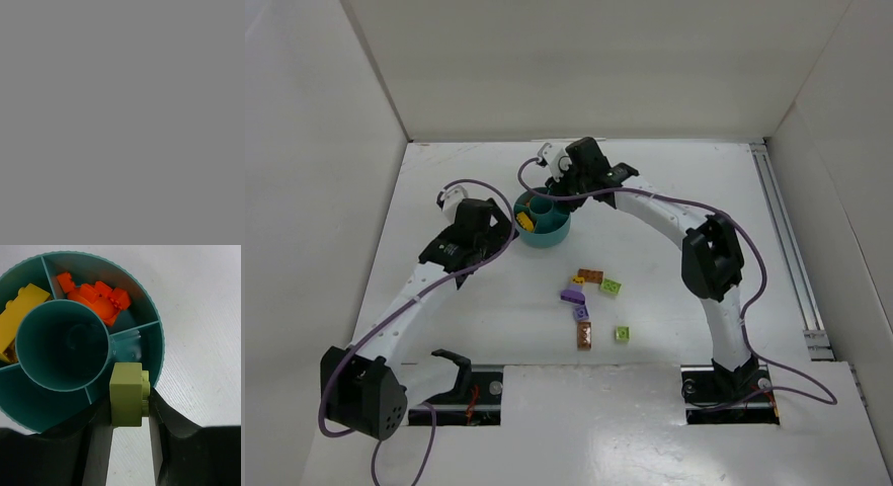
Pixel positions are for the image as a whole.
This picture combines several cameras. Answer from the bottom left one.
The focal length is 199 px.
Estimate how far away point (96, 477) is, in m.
0.089
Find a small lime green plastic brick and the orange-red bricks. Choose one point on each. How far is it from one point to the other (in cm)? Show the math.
Small lime green plastic brick: at (126, 392), depth ~ 12.3 cm
Orange-red bricks: at (97, 295), depth ~ 18.1 cm
Offset in the image plane ~ 8.7 cm
Depth offset = 18.1 - 12.3 = 5.8 cm
Straight-line distance = sqrt(offset in the image plane**2 + depth offset**2) = sqrt(8.7**2 + 5.8**2) = 10.5 cm
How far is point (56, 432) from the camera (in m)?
0.071
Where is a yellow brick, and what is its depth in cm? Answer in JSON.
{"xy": [9, 320], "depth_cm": 15.1}
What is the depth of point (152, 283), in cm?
25.3
